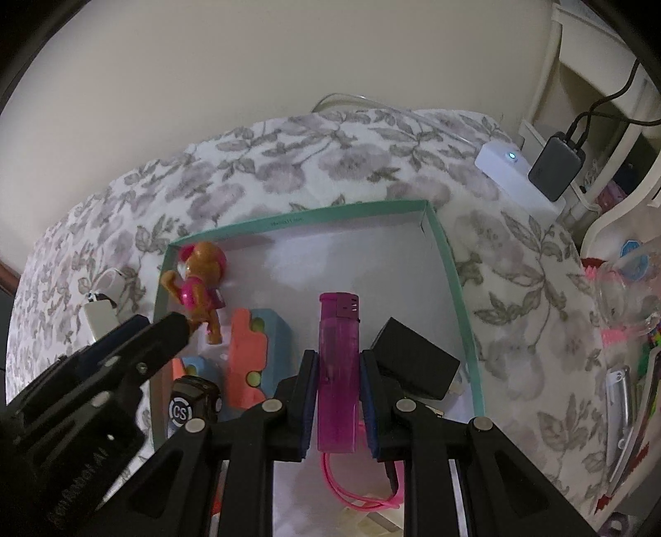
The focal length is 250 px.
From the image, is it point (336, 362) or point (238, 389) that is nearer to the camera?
point (336, 362)

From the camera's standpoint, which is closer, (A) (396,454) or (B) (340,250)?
(A) (396,454)

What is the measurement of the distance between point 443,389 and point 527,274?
152 millimetres

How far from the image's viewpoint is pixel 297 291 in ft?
0.645

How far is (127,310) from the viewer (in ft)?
0.684

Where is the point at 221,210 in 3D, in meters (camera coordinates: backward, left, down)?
(-0.241, 0.121, -0.086)

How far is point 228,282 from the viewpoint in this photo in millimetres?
204

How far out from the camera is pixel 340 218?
0.659 ft

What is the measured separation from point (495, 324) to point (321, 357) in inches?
5.85

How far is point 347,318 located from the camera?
0.124 metres

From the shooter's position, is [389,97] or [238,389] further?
[389,97]

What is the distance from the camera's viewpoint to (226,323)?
0.191 metres

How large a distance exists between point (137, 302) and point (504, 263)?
367 mm

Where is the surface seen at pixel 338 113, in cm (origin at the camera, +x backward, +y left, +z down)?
(-29.5, -0.4, -25.1)

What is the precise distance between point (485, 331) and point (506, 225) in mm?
118

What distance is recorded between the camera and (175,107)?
26.8cm

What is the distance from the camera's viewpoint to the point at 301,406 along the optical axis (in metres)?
0.077
